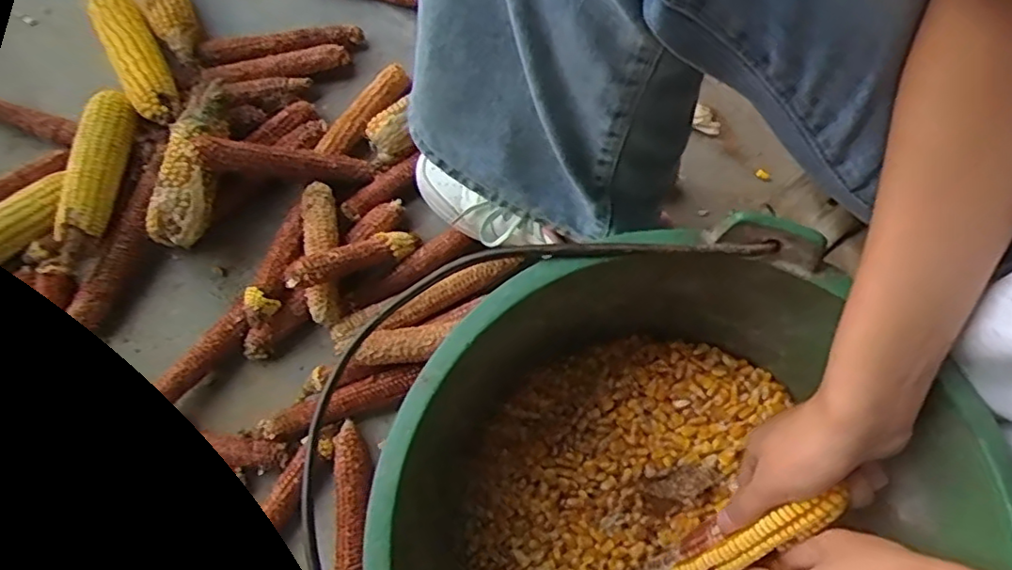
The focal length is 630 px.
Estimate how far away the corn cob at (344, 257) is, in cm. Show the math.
Edges: (284, 280), (419, 239)
True span ~ 12.5 cm
Apparent span = sqrt((419 - 284)**2 + (280 - 239)**2) = 141 px
Distance = focal length * true span / apparent span = 630 * 12.5 / 141 = 55.9 cm
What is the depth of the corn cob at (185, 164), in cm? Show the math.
Edges: (216, 79), (169, 246)
True span ~ 16.7 cm
Apparent span = sqrt((216 - 169)**2 + (246 - 79)**2) = 173 px
Distance = focal length * true span / apparent span = 630 * 16.7 / 173 = 60.8 cm
